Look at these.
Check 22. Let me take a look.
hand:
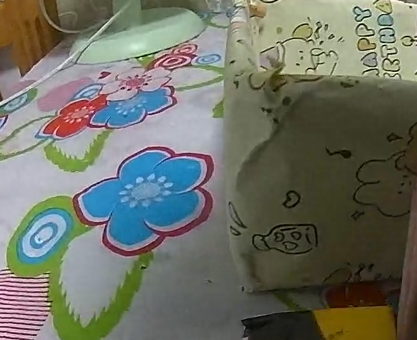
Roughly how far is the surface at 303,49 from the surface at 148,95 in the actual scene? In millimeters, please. 151 mm
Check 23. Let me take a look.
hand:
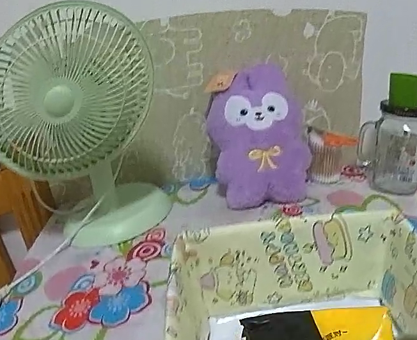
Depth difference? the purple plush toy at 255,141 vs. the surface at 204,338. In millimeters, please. 241 mm
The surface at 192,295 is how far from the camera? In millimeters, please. 294 mm
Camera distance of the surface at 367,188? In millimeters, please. 579 mm
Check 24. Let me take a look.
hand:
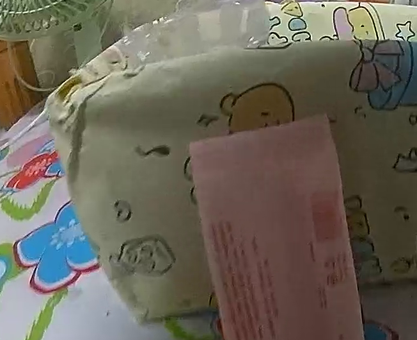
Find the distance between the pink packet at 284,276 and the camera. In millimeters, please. 98 mm
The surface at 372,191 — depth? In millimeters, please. 116 mm
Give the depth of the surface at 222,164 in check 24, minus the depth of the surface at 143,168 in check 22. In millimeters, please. -143 mm
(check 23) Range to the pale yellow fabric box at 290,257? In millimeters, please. 320 mm
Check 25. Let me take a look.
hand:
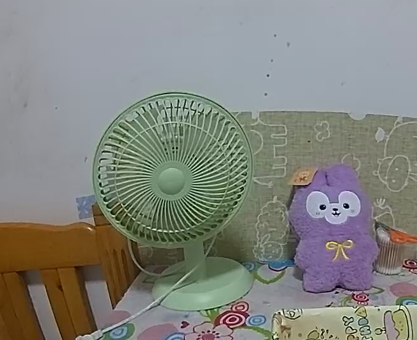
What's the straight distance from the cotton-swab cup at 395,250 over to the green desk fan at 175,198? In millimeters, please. 392 mm
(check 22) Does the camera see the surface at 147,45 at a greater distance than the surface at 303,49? yes
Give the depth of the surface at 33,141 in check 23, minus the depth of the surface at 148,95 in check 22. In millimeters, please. 87 mm
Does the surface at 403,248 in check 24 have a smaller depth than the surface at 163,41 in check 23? yes
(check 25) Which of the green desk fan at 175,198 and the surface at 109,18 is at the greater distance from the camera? the surface at 109,18
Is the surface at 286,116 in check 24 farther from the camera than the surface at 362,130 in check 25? no
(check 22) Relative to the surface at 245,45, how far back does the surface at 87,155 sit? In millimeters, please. 142 mm
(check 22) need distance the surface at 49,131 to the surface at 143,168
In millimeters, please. 123 mm
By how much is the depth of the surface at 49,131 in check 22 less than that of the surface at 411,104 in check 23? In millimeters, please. 192 mm
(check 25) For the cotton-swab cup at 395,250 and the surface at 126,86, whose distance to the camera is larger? the surface at 126,86
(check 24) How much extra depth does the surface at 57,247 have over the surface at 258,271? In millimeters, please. 121 mm
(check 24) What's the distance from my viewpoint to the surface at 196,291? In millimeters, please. 139 mm
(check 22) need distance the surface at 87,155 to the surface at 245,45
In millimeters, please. 175 mm
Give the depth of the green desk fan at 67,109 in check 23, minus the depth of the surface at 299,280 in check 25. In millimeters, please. -224 mm
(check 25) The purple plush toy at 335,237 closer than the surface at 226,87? yes
